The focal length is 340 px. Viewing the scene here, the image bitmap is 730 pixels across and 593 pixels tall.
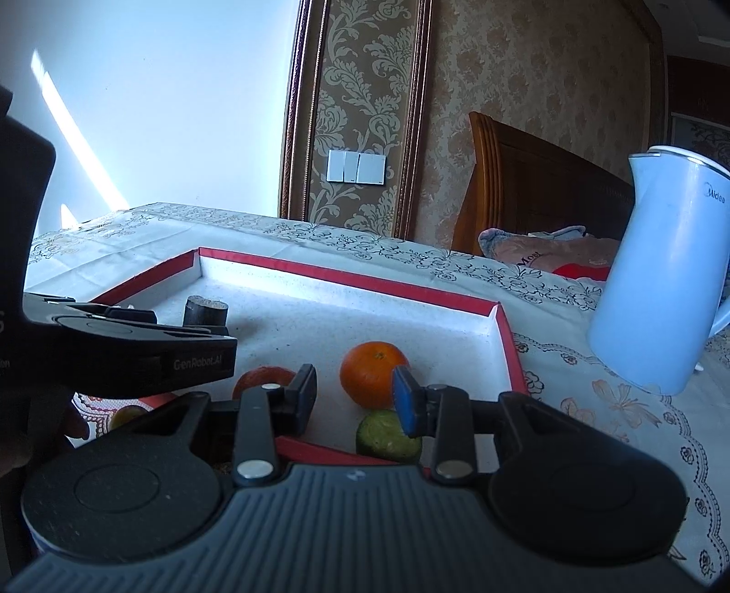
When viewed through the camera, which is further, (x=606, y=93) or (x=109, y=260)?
(x=606, y=93)

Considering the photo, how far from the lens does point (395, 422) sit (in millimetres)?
156

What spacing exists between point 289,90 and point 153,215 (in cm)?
46.4

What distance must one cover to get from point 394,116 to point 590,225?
1173mm

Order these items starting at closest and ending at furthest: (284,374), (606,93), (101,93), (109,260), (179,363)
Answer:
1. (179,363)
2. (284,374)
3. (109,260)
4. (101,93)
5. (606,93)

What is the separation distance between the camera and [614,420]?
0.627 ft

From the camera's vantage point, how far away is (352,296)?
31.4cm

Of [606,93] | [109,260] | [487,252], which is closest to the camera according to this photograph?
[109,260]

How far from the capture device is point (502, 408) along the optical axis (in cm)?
7.9

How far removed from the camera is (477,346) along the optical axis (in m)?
0.276

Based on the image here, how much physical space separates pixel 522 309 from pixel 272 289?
282mm

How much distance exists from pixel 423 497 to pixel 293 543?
0.91 inches

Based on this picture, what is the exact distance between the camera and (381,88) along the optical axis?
0.846 m

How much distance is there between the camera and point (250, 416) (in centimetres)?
7.6

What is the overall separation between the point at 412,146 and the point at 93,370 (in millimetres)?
1022

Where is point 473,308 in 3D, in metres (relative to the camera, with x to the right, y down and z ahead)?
(0.105, 0.016, 0.290)

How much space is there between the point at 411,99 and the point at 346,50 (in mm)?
247

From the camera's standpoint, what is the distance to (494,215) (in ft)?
3.489

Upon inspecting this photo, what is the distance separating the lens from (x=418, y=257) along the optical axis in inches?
19.81

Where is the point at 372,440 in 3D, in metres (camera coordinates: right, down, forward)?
(0.008, 0.070, 0.147)

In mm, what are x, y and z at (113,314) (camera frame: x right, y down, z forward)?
(-142, 14, 164)
